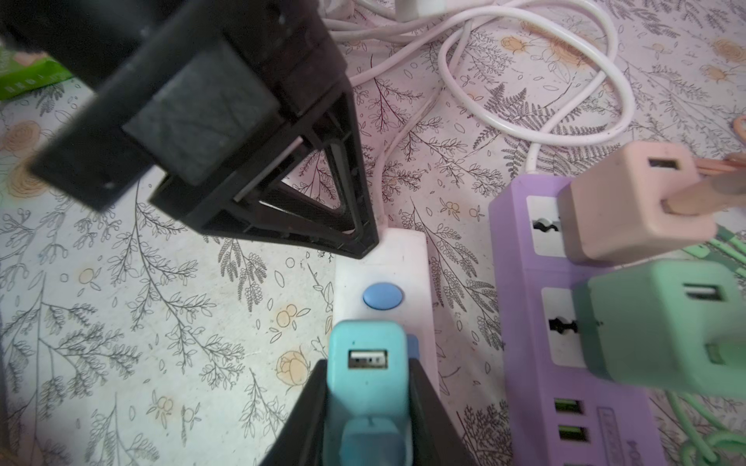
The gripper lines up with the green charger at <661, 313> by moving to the right.
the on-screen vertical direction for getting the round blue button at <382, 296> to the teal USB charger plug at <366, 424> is down
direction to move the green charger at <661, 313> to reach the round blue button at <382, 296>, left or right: left
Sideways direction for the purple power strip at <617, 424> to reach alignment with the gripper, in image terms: left.
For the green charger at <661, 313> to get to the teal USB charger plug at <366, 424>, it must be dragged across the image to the left.
